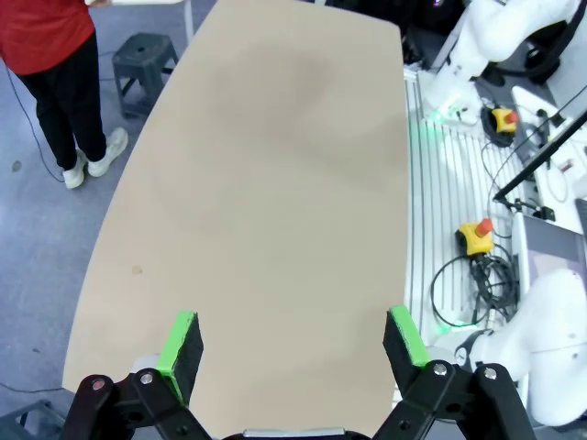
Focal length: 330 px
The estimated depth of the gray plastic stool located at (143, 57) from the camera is 134.7 cm.
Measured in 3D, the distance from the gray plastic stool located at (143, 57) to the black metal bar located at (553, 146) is 164.9 cm.
